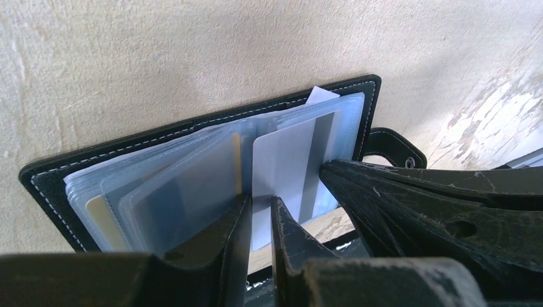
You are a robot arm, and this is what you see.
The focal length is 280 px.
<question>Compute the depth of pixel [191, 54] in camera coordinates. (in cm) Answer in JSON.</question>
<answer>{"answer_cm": 9.8}</answer>
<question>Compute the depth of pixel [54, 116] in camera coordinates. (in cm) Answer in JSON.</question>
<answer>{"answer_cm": 8.7}</answer>
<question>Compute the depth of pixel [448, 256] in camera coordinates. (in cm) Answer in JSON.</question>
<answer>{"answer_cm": 10.2}</answer>
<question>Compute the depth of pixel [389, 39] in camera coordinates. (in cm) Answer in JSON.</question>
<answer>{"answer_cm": 14.1}</answer>
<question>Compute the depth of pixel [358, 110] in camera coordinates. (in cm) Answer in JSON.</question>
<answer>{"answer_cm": 14.7}</answer>
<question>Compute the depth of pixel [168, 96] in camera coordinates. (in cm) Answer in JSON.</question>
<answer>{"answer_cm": 10.2}</answer>
